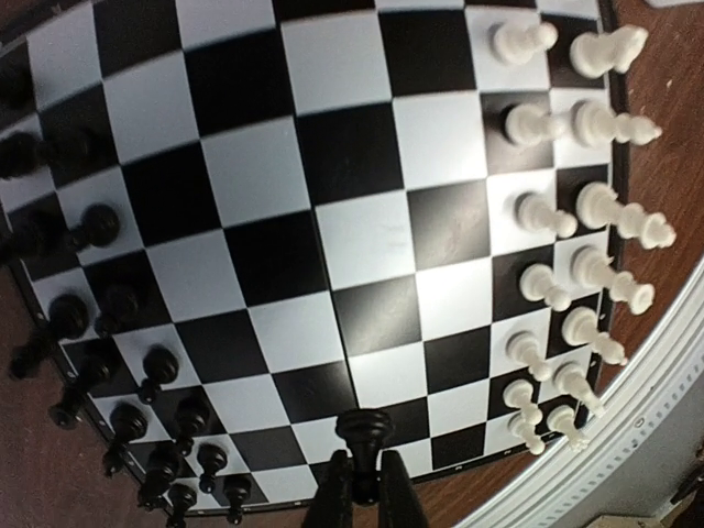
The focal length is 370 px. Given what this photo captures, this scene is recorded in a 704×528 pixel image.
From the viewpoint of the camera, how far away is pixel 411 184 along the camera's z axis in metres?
0.12

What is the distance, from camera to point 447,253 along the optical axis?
13.7cm

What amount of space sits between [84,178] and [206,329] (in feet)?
0.24

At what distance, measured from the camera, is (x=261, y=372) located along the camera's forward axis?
14.6cm

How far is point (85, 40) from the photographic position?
0.09m

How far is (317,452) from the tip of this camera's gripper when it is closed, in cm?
8.7

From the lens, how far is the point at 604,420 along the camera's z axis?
0.23 meters

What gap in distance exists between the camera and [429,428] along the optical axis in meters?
0.17

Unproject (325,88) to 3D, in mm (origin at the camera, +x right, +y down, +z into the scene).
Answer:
(-12, -60, 109)

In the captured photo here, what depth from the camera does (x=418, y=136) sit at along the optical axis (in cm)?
11.9

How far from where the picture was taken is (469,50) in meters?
0.11

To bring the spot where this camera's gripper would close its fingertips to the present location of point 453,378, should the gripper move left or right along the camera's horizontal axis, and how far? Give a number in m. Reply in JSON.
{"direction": "right", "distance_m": 0.041}

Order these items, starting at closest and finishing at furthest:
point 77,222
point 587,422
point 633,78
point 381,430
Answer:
point 381,430
point 77,222
point 633,78
point 587,422

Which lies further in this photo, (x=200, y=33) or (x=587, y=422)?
(x=587, y=422)

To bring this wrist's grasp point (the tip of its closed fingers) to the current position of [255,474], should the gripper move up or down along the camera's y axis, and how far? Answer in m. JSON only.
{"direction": "down", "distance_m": 0.053}

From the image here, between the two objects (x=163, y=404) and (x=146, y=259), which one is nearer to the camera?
(x=146, y=259)

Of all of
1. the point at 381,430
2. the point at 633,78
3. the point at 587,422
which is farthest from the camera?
the point at 587,422

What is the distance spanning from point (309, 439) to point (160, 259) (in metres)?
0.11

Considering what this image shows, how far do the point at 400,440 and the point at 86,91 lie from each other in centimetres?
20.4

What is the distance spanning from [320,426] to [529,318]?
10.8 cm

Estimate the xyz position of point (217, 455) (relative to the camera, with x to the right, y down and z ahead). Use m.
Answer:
(-0.070, 0.088, 0.157)

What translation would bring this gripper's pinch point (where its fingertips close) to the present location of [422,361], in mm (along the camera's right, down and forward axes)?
(25, -16, 62)

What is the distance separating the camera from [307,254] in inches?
5.10

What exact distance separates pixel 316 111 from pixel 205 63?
0.135 ft

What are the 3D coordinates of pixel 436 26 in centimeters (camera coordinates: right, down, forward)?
(2.5, -8.4, 10.4)

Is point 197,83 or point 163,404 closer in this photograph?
point 197,83

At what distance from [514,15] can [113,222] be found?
16.3 cm
